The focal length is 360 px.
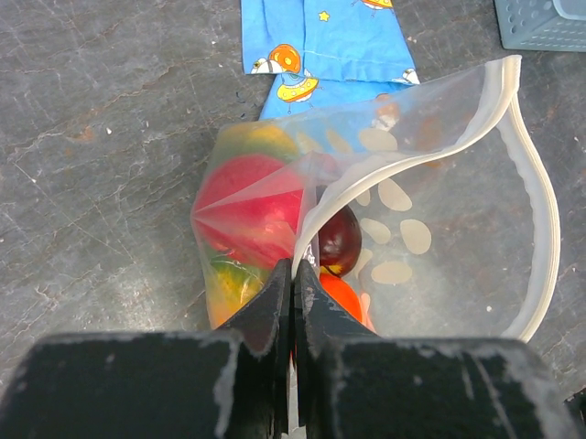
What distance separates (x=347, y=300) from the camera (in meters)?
0.273

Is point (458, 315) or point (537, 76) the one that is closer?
point (458, 315)

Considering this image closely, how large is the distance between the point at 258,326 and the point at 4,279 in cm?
30.4

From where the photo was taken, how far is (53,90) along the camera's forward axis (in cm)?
30.5

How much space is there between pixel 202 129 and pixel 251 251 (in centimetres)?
16.7

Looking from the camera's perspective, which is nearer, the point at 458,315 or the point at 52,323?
the point at 52,323

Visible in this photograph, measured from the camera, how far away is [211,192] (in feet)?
0.768

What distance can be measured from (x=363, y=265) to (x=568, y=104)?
1.320ft

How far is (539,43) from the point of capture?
0.470 m

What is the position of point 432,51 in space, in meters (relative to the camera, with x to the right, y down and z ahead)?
(0.165, -0.206, 0.437)

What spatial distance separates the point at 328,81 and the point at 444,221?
208 mm

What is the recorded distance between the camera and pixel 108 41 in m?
0.322

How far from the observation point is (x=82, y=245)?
302mm

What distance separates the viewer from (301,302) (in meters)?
0.098

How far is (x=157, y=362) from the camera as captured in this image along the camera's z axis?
0.106 feet

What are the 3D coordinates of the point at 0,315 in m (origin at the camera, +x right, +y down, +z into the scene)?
(-0.236, 0.076, 0.280)

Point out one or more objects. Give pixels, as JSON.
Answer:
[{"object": "zipper", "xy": [553, 230]}]

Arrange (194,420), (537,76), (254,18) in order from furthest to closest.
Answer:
(537,76)
(254,18)
(194,420)
